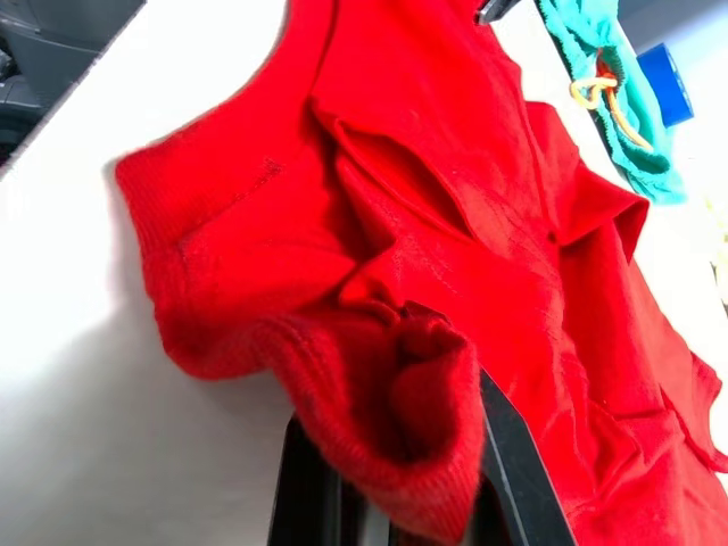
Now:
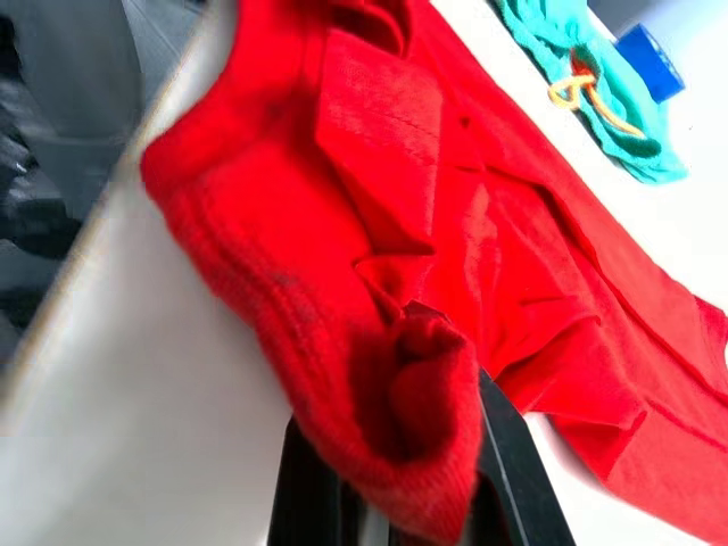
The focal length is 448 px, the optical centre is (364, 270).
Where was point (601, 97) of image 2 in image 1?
[618, 104]
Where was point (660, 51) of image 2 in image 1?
[677, 75]
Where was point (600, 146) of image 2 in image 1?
[609, 153]
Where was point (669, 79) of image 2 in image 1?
[681, 104]
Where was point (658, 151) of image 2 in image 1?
[664, 169]
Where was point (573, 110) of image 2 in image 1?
[591, 111]
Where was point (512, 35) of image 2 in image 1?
[544, 21]
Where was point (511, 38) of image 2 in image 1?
[543, 23]
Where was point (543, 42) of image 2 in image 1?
[573, 36]
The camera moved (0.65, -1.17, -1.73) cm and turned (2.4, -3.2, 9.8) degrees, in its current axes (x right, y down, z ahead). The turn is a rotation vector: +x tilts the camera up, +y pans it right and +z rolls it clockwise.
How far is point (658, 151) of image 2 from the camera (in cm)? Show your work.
Match in image 1: (664, 169)
Lens distortion: small
Corrected for the turn = (664, 169) rotated by (-2.4, 3.2, -9.8) degrees = (677, 132)
Parallax in x = 677 - 658 = 19 px
Pixels from centre = 677 - 364 = 313 px
Depth = (focal length × move right - pixels from centre × move ahead) / parallax = (448 × 0.65 - 313 × (-1.73)) / 19 = (291.2 - (-541.49)) / 19 = 832.69 / 19 = 43.8 cm
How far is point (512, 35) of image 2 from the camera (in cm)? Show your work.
Match in image 1: (544, 21)
Lens distortion: small
Corrected for the turn = (544, 21) rotated by (-2.4, 3.2, -9.8) degrees = (525, 11)
Parallax in y = 11 - 35 = -24 px
Pixels from centre = 11 - 270 = -259 px
Depth = (focal length × move down - pixels from centre × move ahead) / parallax = (448 × (-1.17) - (-259) × (-1.73)) / (-24) = (-524.16 - 448.07) / (-24) = -972.23 / (-24) = 40.5 cm
